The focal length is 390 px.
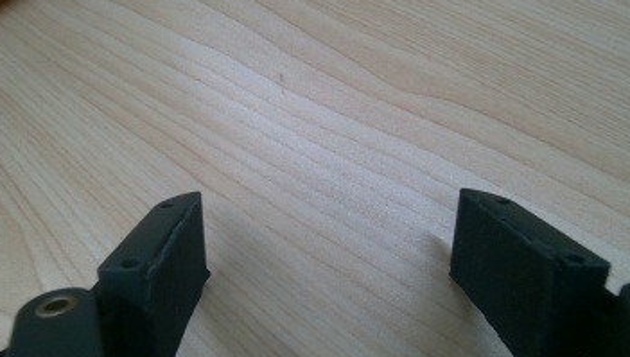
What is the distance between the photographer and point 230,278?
10.9 centimetres

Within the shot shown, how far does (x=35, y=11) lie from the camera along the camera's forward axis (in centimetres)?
16.2

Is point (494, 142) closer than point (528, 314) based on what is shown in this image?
No

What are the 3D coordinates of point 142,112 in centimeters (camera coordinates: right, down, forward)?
(-6.1, -2.4, 13.6)

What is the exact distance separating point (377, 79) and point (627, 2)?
10.7 cm

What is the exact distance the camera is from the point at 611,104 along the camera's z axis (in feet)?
0.451

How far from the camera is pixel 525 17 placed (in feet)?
0.518

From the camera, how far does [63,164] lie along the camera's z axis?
0.126 meters

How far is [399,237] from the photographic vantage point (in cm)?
11.5

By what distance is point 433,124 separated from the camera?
0.134 metres

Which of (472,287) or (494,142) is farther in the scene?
(494,142)

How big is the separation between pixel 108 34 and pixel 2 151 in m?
0.060

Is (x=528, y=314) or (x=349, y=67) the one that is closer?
(x=528, y=314)

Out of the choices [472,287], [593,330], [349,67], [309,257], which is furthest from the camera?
[349,67]

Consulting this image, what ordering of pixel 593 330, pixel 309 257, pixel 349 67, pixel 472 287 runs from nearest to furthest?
1. pixel 593 330
2. pixel 472 287
3. pixel 309 257
4. pixel 349 67

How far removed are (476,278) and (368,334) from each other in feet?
0.110

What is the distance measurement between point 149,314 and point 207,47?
116mm

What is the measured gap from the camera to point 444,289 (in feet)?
0.355

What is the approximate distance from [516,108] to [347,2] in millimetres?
78

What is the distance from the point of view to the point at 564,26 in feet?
0.509

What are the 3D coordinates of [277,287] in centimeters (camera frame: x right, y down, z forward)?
(-1.1, 3.1, 10.8)

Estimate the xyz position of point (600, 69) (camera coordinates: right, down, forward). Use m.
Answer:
(0.102, -0.039, 0.145)

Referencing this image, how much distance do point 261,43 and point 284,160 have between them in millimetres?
53
